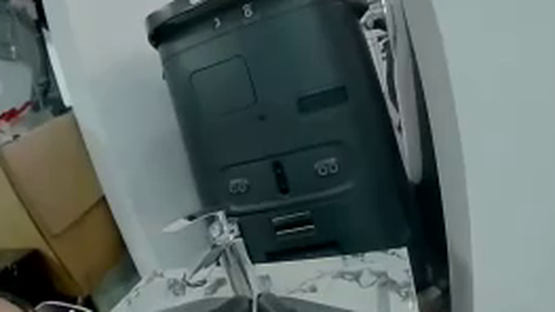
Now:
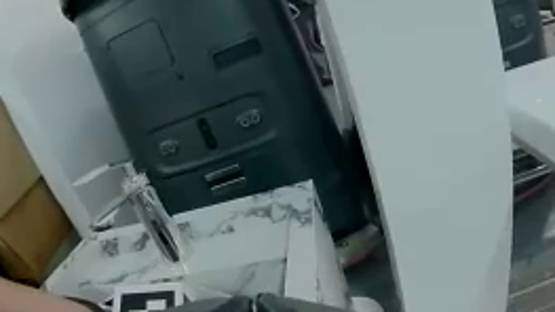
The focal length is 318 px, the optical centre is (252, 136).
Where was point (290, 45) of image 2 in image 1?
[374, 94]
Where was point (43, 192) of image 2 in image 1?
[103, 213]
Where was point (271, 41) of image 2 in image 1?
[357, 89]
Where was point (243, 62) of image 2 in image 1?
[328, 109]
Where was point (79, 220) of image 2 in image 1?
[136, 247]
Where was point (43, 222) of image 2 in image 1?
[98, 242]
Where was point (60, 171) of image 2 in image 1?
[124, 196]
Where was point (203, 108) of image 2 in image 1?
[280, 151]
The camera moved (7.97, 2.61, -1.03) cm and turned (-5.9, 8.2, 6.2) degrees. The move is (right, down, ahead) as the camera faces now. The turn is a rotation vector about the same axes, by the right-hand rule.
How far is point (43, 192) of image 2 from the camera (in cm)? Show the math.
In image 1: (103, 213)
Lens distortion: too large to triangulate
Estimated depth ≈ 85.5 cm
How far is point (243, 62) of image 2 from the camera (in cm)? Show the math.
In image 1: (328, 109)
Lens distortion: small
Corrected for the turn = (328, 109) rotated by (5.9, -8.2, -6.2) degrees = (277, 71)
Disparity in x = 277 - 243 = 34 px
Pixels from centre = 277 - 252 = 25 px
Depth = (focal length · move right - pixels from centre · move ahead) / disparity = (318 · 7.97 - 25 · (-1.03)) / 34 = (2534.46 - (-25.75)) / 34 = 2560.21 / 34 = 75.3 cm
